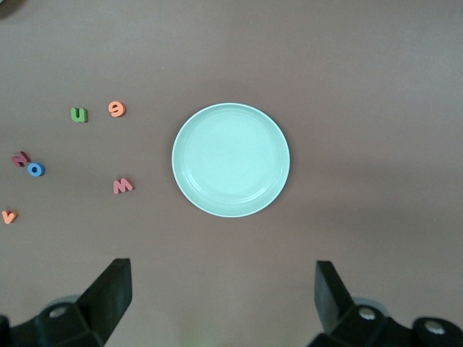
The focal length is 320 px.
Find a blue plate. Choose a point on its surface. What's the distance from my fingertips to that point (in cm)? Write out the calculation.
Where the fingertips would meet: at (226, 267), depth: about 16.4 cm
Blue plate: at (231, 154), depth: about 54.6 cm
Ahead = object depth - fingertip depth = 54.6 - 16.4 = 38.2 cm
Right of the fingertips: about -1.6 cm
Down from the fingertips: about -5.8 cm
Total distance = sqrt(ahead^2 + right^2 + down^2) = sqrt(38.2^2 + (-1.6)^2 + (-5.8)^2) = 38.7 cm
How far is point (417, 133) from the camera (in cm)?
53.3
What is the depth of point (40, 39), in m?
0.520
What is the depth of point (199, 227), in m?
0.585
